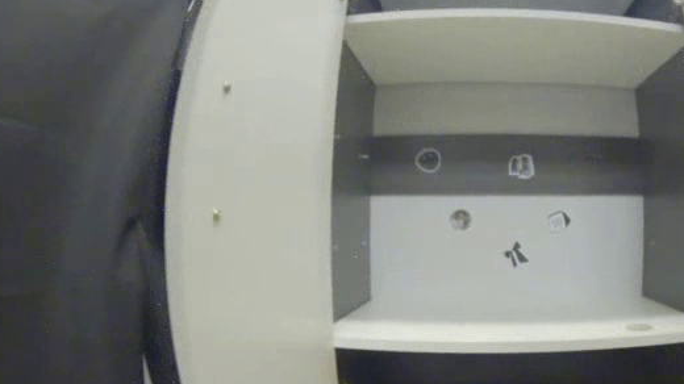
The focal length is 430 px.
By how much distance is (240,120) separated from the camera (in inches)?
13.15

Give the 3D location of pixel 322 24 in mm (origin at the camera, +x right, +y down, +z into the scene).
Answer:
(-34, -234, 486)

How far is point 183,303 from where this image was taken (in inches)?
10.24

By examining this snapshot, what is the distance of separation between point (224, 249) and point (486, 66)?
57.7 centimetres

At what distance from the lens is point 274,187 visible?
1.277 ft

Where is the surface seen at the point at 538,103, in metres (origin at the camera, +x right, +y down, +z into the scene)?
(0.358, -0.197, 0.709)

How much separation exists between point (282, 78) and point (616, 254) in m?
0.666

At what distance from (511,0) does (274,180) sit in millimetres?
632

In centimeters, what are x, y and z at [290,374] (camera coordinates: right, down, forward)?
(-6.1, 20.1, 38.2)

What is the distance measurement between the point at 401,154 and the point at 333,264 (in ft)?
0.996

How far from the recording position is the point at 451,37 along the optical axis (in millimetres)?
585

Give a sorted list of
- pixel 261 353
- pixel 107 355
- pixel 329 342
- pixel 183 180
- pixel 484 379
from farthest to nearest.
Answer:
pixel 107 355 > pixel 484 379 > pixel 329 342 > pixel 261 353 > pixel 183 180

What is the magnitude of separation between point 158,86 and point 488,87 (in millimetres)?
1024

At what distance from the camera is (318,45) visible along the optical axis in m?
0.478

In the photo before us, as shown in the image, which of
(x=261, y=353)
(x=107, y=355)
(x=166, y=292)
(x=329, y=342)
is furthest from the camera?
(x=166, y=292)

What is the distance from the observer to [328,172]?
0.515 metres

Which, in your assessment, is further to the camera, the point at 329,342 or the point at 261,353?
the point at 329,342

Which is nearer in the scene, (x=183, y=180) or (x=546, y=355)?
(x=183, y=180)

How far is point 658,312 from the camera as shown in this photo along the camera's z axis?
1.549 feet

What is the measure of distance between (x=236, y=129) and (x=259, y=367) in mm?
226

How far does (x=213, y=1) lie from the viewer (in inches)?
11.34

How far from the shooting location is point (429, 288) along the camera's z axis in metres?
0.746

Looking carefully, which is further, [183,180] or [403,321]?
[403,321]
